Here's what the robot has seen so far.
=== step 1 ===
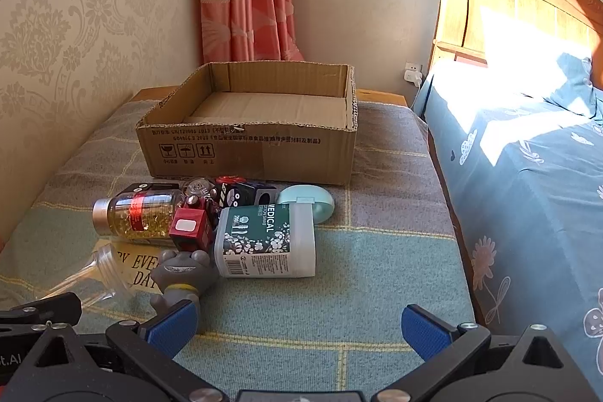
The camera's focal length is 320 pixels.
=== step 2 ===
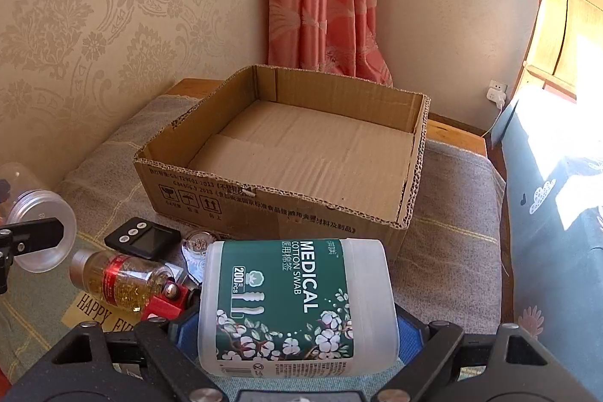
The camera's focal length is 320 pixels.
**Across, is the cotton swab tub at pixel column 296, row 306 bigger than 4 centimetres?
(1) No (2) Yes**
2

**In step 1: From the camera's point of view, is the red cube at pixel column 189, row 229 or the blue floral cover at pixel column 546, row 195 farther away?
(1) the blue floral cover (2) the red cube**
1

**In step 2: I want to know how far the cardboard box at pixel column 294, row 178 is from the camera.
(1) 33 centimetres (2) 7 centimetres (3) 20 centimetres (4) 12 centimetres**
1

